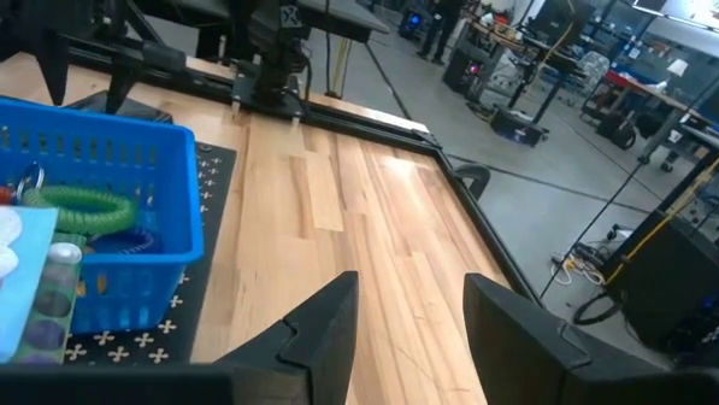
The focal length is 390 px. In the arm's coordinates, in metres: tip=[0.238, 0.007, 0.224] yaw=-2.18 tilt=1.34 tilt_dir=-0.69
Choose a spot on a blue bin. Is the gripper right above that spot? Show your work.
Blue bin: pixel (124, 156)
Spot straight below the gripper: below the picture
Error right in the picture ≈ -0.139 m
Error up in the picture ≈ 0.117 m
Picture right, in the arm's axes = (cos(yaw), sin(yaw)) = (cos(-2.18), sin(-2.18)) = (-0.572, -0.820)
Picture up, in the arm's axes = (-sin(yaw), cos(yaw)) = (0.820, -0.572)
Move = error right × picture right + error up × picture up = -0.139 × (-0.572, -0.820) + 0.117 × (0.820, -0.572) = (0.175, 0.047) m
Goal = tip + move = (0.238, 0.007) + (0.175, 0.047) = (0.413, 0.054) m
Distance to move = √(0.175² + 0.047²) = 0.181 m
Lined up (within 0.02 m)? 0.181 ≥ 0.02, so no
